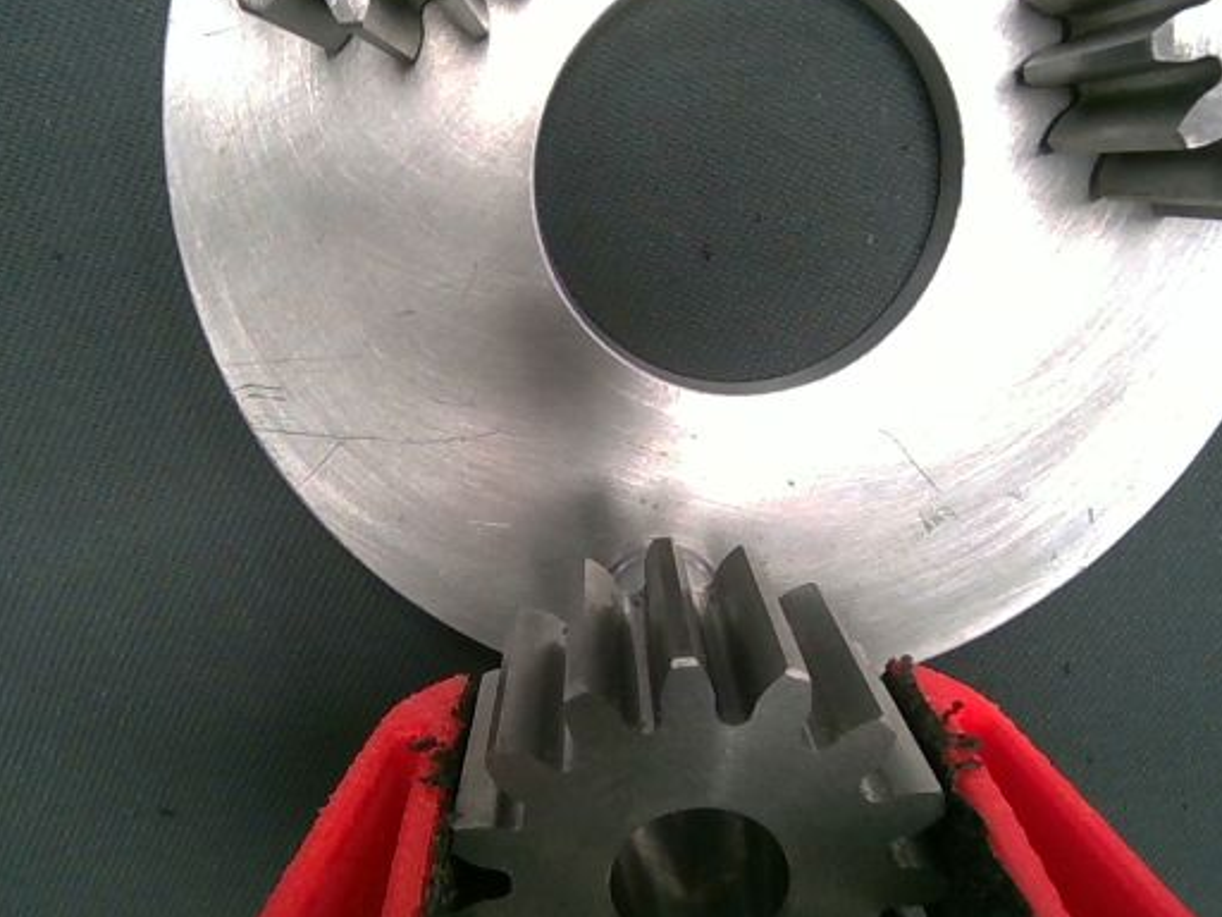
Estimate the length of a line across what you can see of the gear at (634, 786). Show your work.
Real span ≈ 3.9 cm
Endpoints: (461, 786), (936, 786)
Span in the image = 936 - 461 = 475 px
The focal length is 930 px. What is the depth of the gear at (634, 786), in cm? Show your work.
Distance from the camera = focal length · real span / span in the image = 930 · 3.9 / 475 = 7.6 cm
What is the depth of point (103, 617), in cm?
13.2
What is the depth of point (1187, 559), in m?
0.13
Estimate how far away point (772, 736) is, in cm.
7.2
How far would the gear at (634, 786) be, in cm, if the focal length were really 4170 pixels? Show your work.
Distance from the camera = focal length · real span / span in the image = 4170 · 3.9 / 475 = 34.2 cm
